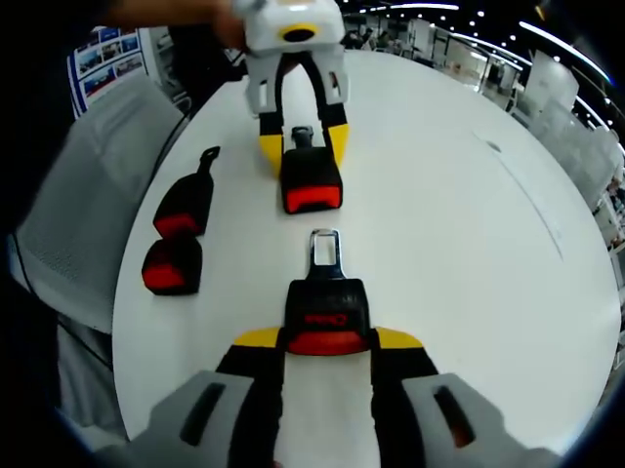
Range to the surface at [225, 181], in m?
The camera is 0.208 metres from the surface at [225, 181].
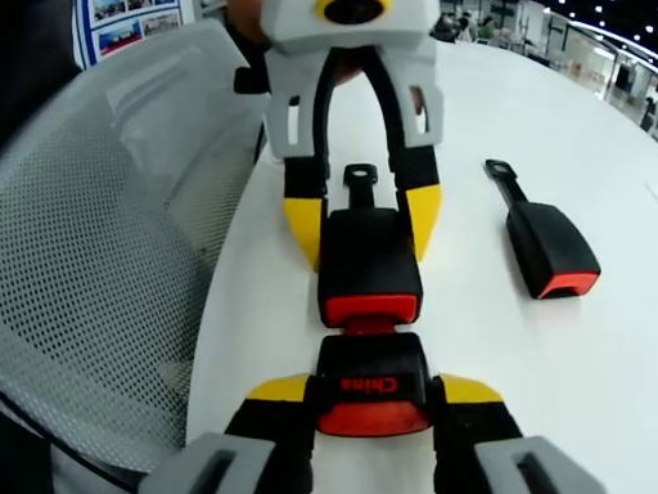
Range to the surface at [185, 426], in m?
The camera is 0.122 metres from the surface at [185, 426].
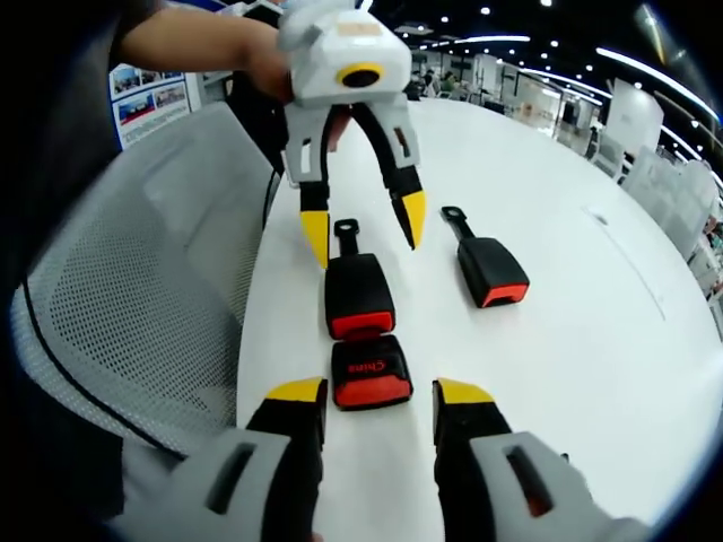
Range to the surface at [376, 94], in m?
The camera is 0.131 metres from the surface at [376, 94].
